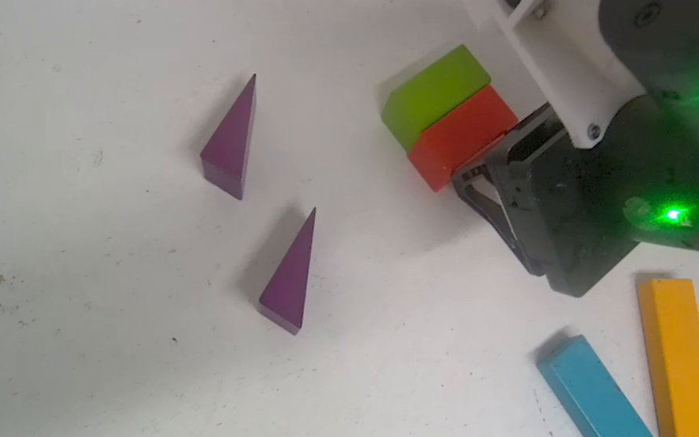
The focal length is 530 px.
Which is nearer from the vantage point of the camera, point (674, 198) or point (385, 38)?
point (674, 198)

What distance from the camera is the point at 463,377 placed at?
1.005 ft

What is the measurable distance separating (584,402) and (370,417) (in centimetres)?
12.3

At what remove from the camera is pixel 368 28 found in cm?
37.4

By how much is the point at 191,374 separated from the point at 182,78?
171mm

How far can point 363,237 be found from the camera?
324 millimetres

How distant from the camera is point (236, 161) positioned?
0.295 meters

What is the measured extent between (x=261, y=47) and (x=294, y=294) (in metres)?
0.162

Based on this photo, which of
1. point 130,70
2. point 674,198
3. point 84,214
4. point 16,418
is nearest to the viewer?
point 674,198

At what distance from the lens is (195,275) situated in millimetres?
299

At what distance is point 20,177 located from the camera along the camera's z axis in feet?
0.983

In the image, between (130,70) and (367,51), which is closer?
(130,70)

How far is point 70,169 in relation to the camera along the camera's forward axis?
12.05 inches

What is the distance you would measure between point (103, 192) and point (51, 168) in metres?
0.032

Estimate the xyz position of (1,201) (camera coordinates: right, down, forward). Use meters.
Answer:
(-0.194, -0.008, 0.293)

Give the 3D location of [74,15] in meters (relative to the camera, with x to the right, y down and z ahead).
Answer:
(-0.172, -0.117, 0.339)

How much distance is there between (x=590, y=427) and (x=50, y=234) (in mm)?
320

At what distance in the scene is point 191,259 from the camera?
0.988 feet

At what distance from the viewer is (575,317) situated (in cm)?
33.1

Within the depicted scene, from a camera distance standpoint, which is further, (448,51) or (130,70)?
(448,51)

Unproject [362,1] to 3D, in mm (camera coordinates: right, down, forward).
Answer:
(9, -138, 379)

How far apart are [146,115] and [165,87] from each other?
21mm

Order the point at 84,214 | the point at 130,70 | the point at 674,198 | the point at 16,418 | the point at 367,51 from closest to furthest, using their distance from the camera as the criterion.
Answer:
the point at 674,198
the point at 16,418
the point at 84,214
the point at 130,70
the point at 367,51
